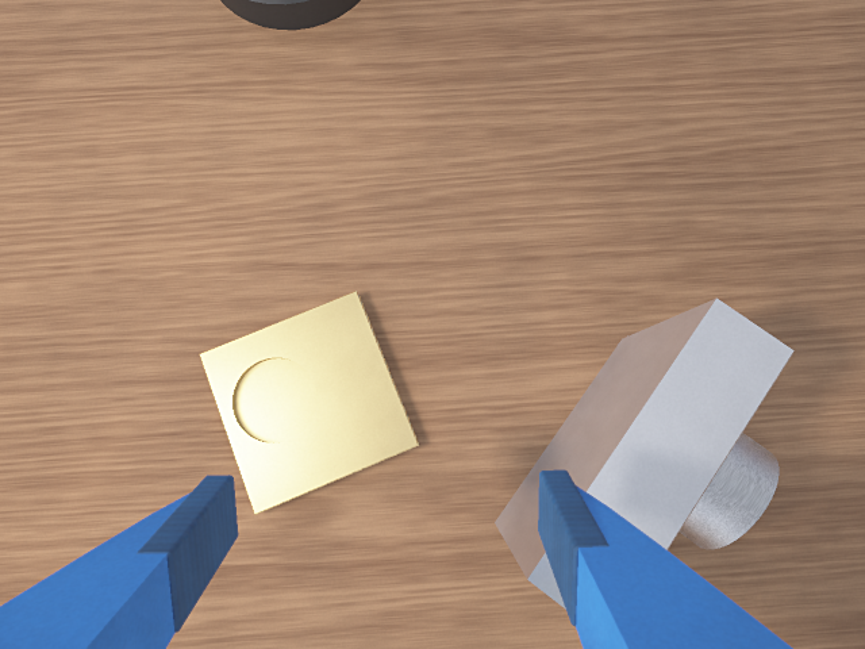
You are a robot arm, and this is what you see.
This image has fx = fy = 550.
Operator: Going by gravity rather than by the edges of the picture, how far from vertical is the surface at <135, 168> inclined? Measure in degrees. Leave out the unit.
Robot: 90
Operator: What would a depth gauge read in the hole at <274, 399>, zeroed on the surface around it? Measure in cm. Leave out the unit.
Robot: 0.4
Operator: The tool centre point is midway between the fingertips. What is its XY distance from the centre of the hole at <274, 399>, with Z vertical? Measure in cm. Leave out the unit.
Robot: 6.3
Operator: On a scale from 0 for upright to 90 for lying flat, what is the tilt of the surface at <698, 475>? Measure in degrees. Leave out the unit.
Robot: 90
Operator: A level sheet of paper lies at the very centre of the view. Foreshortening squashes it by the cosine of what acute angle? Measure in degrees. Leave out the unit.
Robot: 10
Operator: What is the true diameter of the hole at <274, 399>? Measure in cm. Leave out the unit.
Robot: 3.6
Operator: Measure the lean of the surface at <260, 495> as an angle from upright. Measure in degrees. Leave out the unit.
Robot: 90
